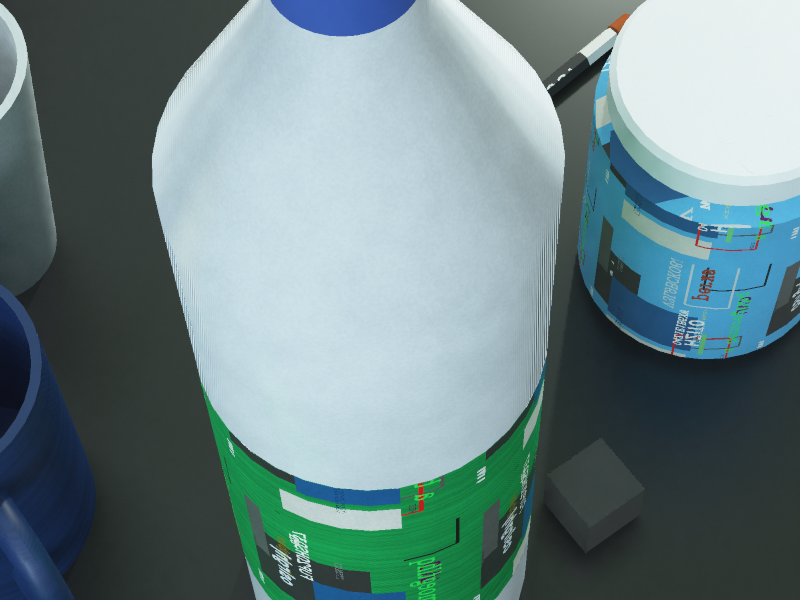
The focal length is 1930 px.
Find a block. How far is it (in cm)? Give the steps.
Location: (593, 494)
Endpoints: (566, 461), (620, 527)
Size in pixels = sqrt((620 - 566)^2 + (527 - 461)^2) = 85 px
True size ≈ 2.8 cm
Distance = focal length * true size / size in pixels = 1930 * 2.8 / 85 = 63.6 cm
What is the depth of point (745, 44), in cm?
57.2
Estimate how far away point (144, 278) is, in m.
0.67
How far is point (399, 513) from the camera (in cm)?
47.2
